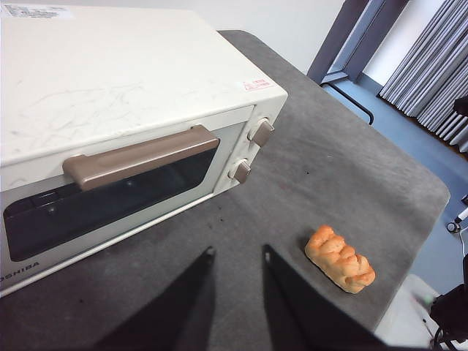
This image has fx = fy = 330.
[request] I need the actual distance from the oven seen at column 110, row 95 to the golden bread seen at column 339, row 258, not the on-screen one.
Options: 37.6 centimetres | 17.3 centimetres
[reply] 37.6 centimetres
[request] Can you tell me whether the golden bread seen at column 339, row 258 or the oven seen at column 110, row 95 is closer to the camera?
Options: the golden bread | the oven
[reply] the oven
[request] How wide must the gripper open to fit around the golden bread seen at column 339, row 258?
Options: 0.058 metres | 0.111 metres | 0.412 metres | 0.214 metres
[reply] 0.058 metres
